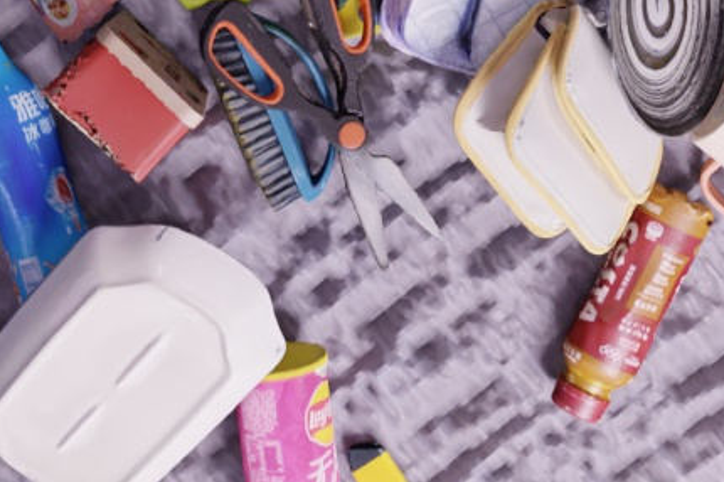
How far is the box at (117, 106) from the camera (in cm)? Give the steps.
Endpoints: (81, 49), (178, 142)
Physical size ≈ 8.8 cm
Size in pixels = √((178 - 81)² + (142 - 49)²) = 134 px
Focal length ≈ 1540 px
Distance = focal length · physical size / size in pixels = 1540 · 8.8 / 134 = 101.1 cm
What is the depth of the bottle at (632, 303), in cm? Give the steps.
Endpoints: (684, 193), (570, 415)
Physical size ≈ 17.8 cm
Size in pixels = √((684 - 570)² + (415 - 193)²) = 250 px
Distance = focal length · physical size / size in pixels = 1540 · 17.8 / 250 = 109.6 cm
